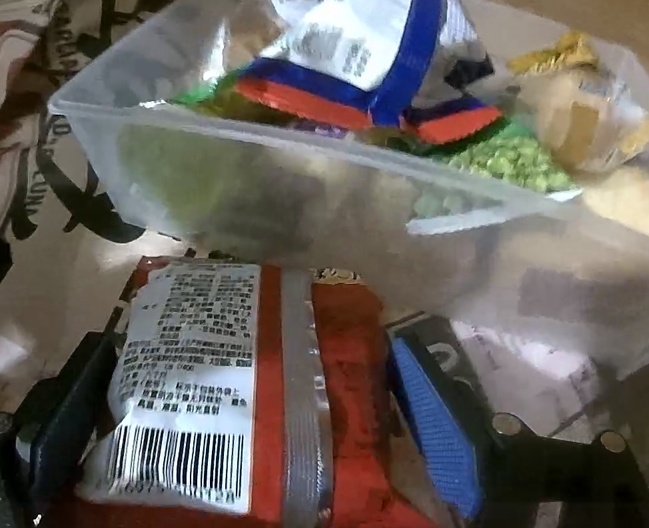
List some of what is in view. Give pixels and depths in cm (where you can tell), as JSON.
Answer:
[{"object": "clear plastic bin", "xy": [262, 167]}, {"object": "red snack packet", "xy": [262, 394], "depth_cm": 8.8}, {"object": "blue-and-white bag", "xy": [376, 41], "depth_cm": 10.6}]

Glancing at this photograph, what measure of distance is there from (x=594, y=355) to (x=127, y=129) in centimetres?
20.1

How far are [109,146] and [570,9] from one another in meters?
0.283

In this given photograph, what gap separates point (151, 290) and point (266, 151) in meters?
0.053

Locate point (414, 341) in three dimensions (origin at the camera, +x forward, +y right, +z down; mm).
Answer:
(110, 25, 21)

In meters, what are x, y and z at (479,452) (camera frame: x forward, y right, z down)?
(0.071, 0.032, 0.037)

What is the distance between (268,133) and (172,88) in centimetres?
10.4

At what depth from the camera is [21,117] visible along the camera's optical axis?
0.671 ft

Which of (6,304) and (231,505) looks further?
(6,304)

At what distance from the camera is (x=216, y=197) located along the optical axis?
136mm

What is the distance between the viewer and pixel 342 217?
0.418ft

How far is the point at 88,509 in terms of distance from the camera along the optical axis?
2.45 inches

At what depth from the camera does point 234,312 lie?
0.357 ft

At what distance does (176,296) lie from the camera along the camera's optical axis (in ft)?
0.368

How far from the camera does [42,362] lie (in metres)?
0.138

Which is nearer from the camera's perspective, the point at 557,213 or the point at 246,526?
the point at 246,526

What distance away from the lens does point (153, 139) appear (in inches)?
4.58

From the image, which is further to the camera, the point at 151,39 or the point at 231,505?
the point at 151,39
